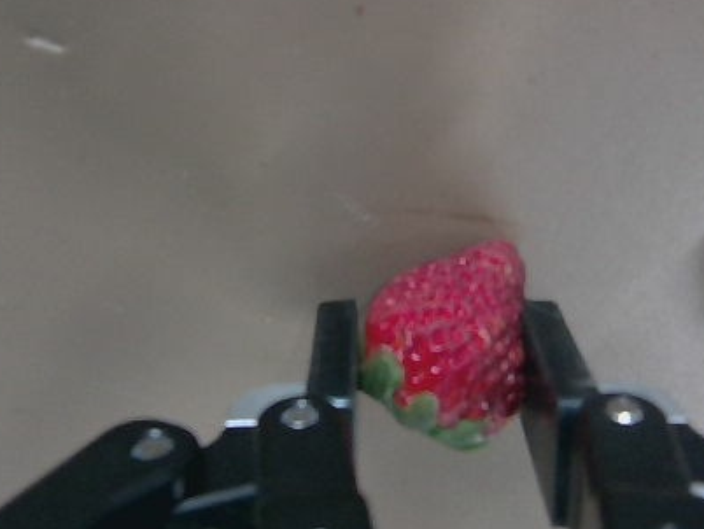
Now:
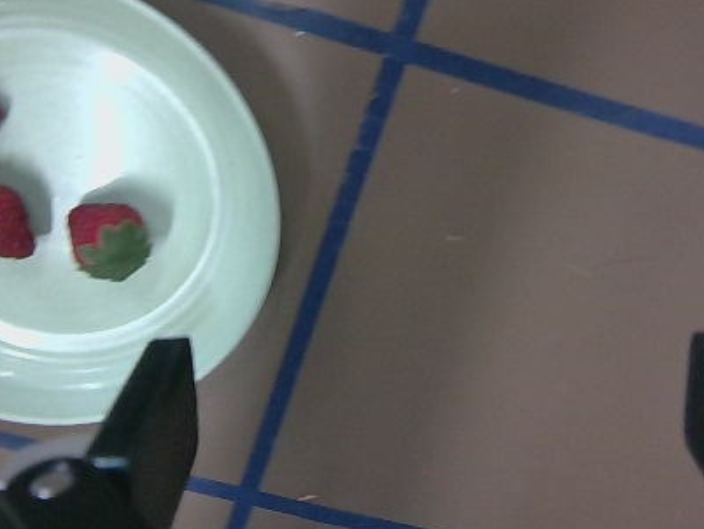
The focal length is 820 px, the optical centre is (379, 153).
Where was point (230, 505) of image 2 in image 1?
out of view
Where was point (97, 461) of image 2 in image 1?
on the gripper
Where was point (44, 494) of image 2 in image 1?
on the gripper
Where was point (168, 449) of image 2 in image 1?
on the gripper
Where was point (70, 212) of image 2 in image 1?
out of view
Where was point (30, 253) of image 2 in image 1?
out of view
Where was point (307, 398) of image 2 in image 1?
out of view
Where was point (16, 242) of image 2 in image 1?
out of view
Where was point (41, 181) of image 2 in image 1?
out of view
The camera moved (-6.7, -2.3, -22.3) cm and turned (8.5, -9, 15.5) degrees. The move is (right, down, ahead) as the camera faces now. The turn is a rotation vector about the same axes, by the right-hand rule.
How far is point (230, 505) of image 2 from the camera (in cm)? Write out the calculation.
In image 1: out of view, so can't triangulate
Depth ≈ 41.3 cm
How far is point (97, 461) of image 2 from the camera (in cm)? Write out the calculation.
In image 1: it moves with the camera, so can't triangulate
Depth ≈ 10.7 cm
